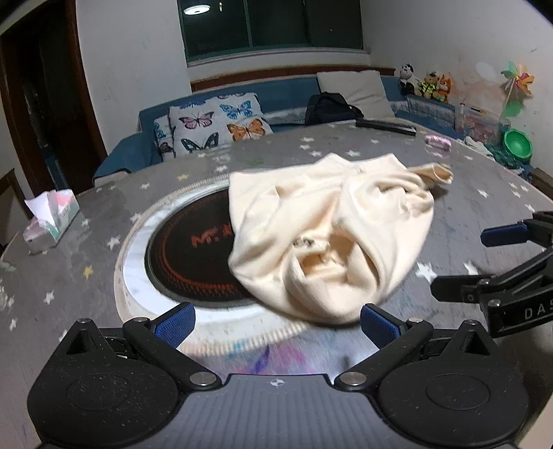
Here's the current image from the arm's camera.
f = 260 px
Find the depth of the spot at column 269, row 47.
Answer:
208.5 cm
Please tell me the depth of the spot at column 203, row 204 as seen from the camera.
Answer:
37.1 cm
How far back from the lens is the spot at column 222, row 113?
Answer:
142.2 cm
